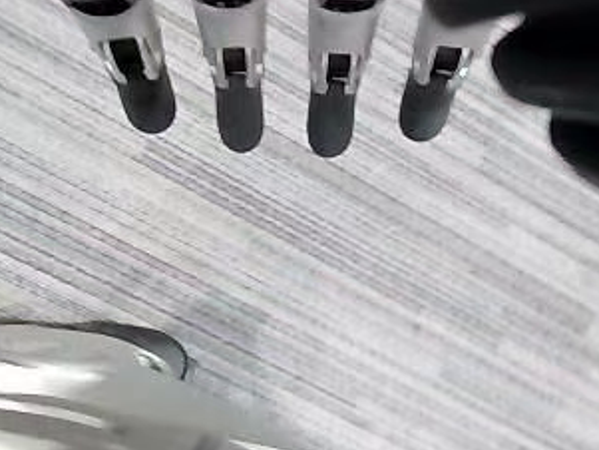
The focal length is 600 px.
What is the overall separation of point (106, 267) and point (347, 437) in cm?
28.8

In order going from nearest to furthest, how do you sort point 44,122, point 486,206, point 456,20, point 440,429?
point 456,20 → point 44,122 → point 440,429 → point 486,206

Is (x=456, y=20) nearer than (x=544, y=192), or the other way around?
(x=456, y=20)

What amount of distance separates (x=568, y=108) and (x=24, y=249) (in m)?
0.548

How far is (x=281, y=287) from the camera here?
1.977ft

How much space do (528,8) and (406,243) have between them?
0.586 m

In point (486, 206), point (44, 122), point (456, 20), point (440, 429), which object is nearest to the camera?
point (456, 20)

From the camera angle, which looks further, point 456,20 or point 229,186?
point 229,186

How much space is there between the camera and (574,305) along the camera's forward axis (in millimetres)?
689

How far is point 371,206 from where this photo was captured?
64.2 centimetres

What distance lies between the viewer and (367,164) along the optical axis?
64.9cm

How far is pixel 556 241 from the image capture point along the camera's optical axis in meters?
0.694

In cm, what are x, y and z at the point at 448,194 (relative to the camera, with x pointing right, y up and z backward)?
(16.4, 3.2, -66.8)

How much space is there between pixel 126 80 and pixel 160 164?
0.451 m

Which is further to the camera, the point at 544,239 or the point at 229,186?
the point at 544,239

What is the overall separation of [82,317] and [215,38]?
1.497ft

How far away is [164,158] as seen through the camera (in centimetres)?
59.2

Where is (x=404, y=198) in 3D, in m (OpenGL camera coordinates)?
(0.114, 0.027, -0.654)

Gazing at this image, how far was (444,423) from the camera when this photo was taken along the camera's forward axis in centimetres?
62.7

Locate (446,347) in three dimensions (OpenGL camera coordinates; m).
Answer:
(0.160, -0.133, -0.641)

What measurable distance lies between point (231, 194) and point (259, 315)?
0.123 metres

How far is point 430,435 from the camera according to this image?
62.0 centimetres

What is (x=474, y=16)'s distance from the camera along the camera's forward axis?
0.256 ft
